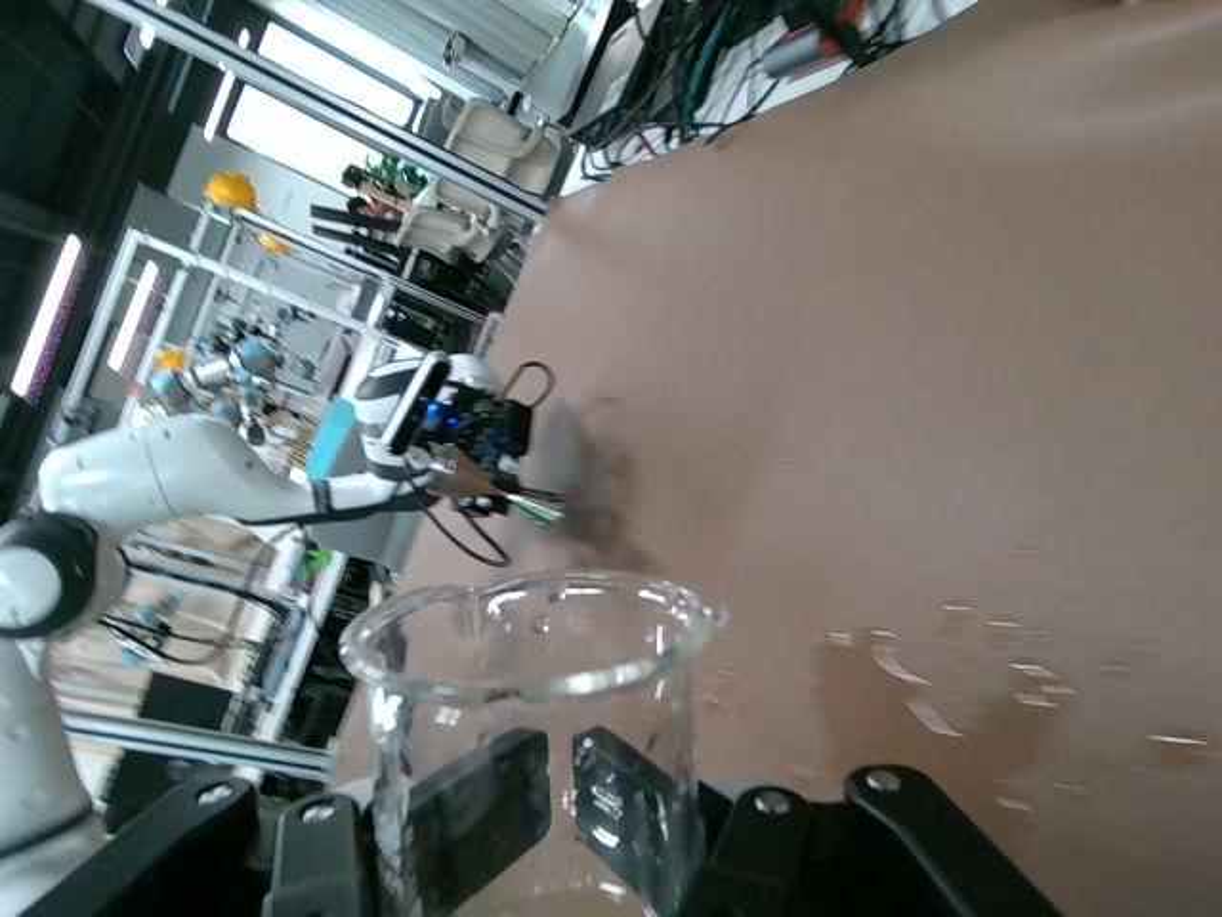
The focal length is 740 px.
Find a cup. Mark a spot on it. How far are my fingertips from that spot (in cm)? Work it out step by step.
Where the fingertips would meet: at (566, 730), depth ≈ 16.4 cm
Cup: at (531, 698), depth ≈ 8.6 cm
Forward = object depth − fingertip depth = 8.6 − 16.4 = -7.8 cm
Right of the fingertips ≈ 0.1 cm
Down from the fingertips ≈ -3.2 cm
Total distance = √(forward² + right² + down²) = √((-7.8)² + 0.1² + (-3.2)²) = 8.4 cm
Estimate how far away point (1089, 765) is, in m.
0.285
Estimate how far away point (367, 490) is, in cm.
72.4
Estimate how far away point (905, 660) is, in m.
0.375
